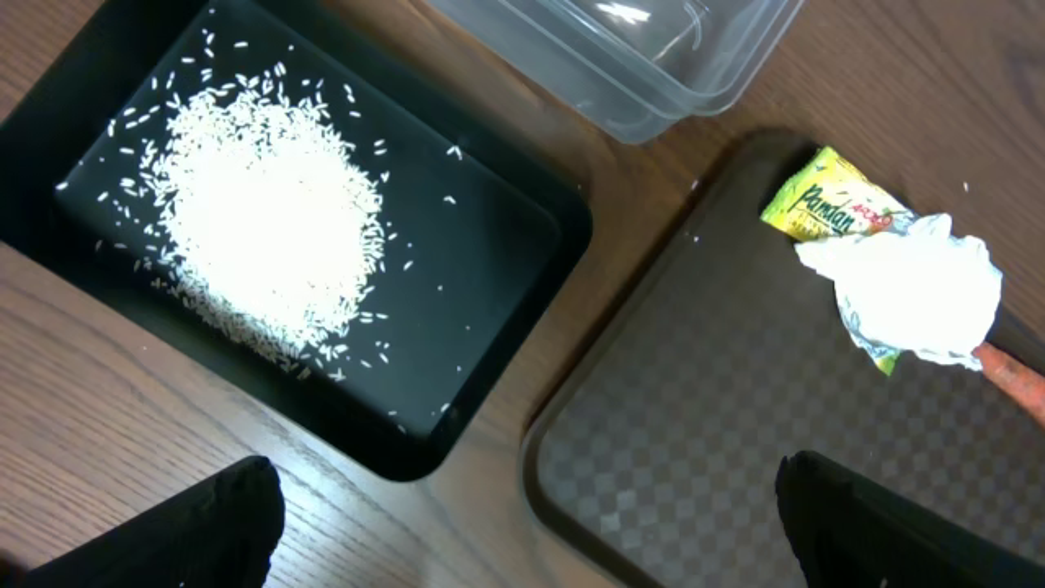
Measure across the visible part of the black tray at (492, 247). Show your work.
Physical size ≈ 28.4 cm
Edges: (62, 56), (510, 355)
Size in pixels = √((510 - 62)² + (355 - 56)²) = 539 px
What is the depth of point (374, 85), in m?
0.317
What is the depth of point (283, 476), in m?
0.307
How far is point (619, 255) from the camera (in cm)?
33.9
